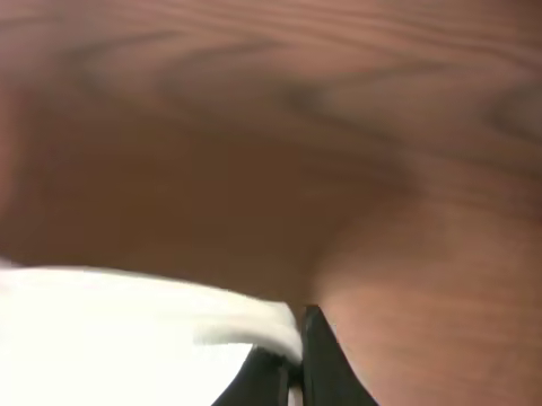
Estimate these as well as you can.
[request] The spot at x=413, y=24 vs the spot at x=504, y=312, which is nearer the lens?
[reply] the spot at x=504, y=312
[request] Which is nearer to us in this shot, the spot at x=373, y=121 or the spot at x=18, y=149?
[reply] the spot at x=373, y=121
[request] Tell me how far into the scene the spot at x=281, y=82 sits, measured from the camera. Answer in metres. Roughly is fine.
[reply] 0.27 metres
